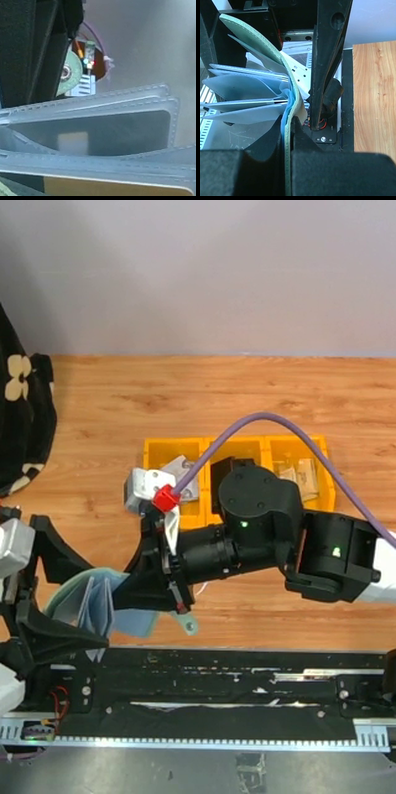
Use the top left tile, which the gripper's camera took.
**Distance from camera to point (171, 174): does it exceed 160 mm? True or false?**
False.

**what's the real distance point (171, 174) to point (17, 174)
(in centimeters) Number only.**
3.6

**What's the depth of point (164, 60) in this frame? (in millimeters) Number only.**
757

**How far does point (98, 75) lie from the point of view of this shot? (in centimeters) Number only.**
69.5

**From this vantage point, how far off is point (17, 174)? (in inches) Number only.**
3.8

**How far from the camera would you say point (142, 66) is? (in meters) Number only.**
0.735

